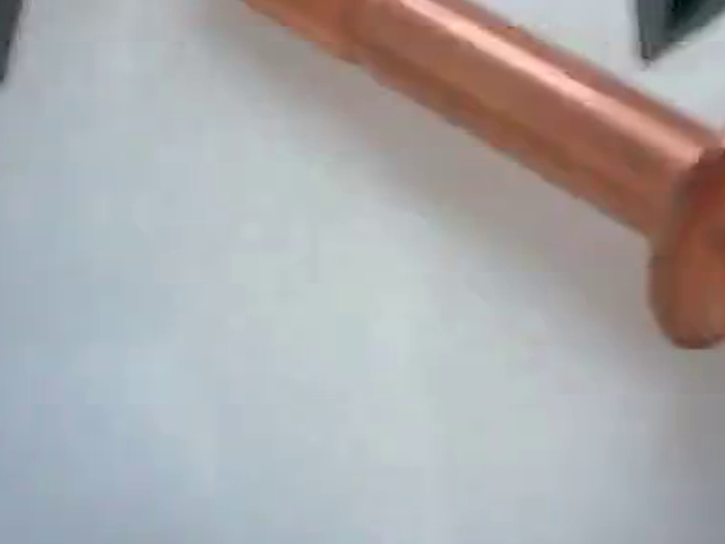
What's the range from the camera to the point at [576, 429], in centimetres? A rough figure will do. 20 centimetres
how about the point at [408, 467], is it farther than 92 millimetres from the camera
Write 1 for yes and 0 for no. 1
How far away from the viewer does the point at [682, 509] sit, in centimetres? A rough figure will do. 22 centimetres
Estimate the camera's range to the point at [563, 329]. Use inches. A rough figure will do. 7 inches
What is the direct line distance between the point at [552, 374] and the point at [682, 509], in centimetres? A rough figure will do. 5 centimetres
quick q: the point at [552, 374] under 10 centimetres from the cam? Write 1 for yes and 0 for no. 0
